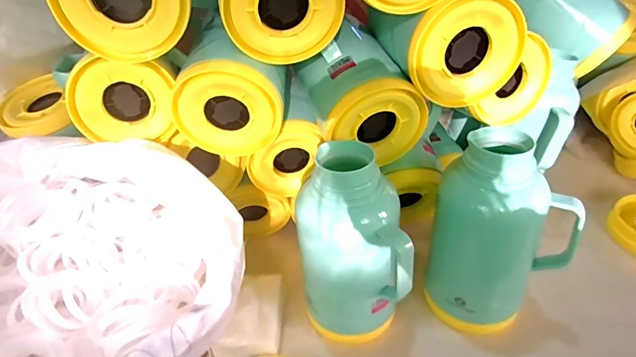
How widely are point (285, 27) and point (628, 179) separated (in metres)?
0.740

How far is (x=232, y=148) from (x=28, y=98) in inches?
13.50

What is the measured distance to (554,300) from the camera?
0.602 m

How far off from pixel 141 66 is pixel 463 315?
0.523 metres

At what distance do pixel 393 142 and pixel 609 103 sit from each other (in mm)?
547

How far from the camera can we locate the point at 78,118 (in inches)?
19.56

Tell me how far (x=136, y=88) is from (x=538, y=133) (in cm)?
58.9

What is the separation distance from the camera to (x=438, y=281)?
553mm

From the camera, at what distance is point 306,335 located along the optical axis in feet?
1.887

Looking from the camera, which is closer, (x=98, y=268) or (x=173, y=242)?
(x=98, y=268)

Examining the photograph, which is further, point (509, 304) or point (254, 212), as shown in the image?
point (254, 212)

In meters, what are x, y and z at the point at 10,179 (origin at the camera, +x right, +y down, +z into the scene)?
(-0.365, 0.002, 0.480)

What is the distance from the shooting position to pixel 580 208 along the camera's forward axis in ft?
1.505

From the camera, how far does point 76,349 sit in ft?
1.280

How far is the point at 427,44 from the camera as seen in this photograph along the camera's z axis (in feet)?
1.489

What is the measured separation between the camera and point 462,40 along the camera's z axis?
46.8cm

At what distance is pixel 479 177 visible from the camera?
18.21 inches

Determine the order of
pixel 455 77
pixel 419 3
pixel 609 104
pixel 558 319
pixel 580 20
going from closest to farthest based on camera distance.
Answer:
1. pixel 419 3
2. pixel 455 77
3. pixel 558 319
4. pixel 580 20
5. pixel 609 104

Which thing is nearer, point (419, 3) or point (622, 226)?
point (419, 3)

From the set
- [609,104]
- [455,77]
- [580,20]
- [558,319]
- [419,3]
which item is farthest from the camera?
[609,104]

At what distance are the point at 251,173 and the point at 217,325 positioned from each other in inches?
9.71

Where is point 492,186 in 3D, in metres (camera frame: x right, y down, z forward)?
(0.197, 0.009, 0.453)

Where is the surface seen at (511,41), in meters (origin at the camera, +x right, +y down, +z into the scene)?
(0.221, -0.157, 0.461)
